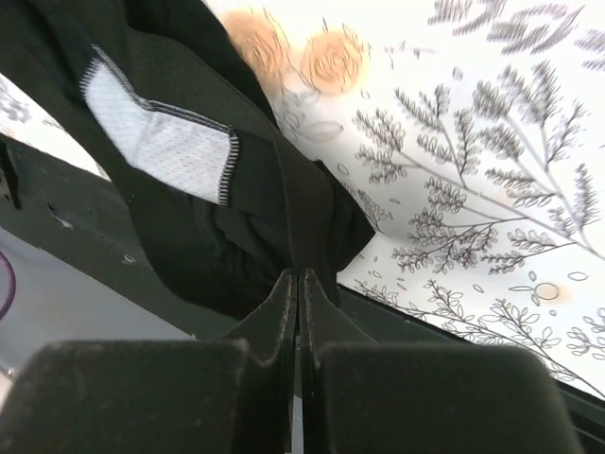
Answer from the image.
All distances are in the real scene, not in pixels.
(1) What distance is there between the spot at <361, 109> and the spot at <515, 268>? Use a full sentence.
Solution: The estimated distance from the spot at <515, 268> to the spot at <361, 109> is 9.9cm.
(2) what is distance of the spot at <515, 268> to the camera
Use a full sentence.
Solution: From where the picture was taken, the spot at <515, 268> is about 16.4cm away.
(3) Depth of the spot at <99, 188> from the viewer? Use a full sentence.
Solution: The estimated depth of the spot at <99, 188> from the camera is 28.3cm.
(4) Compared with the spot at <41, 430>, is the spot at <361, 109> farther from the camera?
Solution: Yes.
